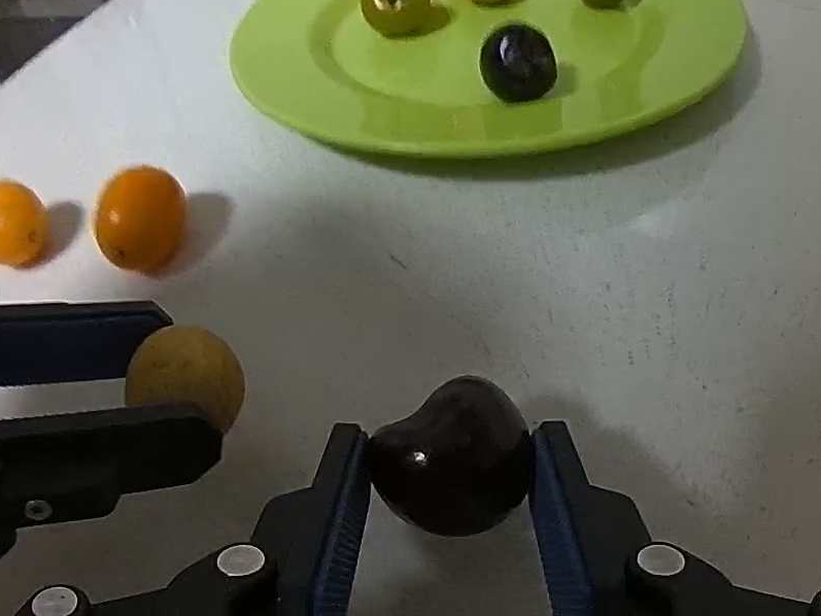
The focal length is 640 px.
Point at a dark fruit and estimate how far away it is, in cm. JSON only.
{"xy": [452, 470], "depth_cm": 10.7}
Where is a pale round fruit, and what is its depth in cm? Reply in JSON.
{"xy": [178, 363], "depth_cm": 11.7}
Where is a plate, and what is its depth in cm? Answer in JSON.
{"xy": [310, 61], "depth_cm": 24.7}
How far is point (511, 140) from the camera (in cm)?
18.5
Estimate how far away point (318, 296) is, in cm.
18.1
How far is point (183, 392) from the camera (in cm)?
11.6
